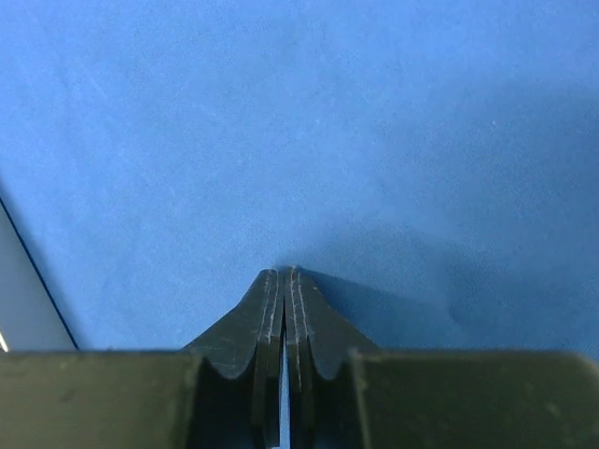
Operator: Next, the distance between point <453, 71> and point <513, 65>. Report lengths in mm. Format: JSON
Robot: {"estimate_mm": 15}
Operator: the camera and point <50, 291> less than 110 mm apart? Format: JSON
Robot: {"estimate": false}
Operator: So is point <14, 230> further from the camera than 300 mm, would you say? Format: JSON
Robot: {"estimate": false}
